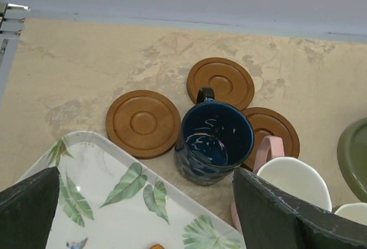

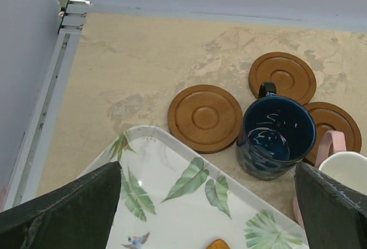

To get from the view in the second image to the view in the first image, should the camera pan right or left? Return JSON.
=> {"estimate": "right"}
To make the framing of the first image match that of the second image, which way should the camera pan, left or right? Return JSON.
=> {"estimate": "left"}
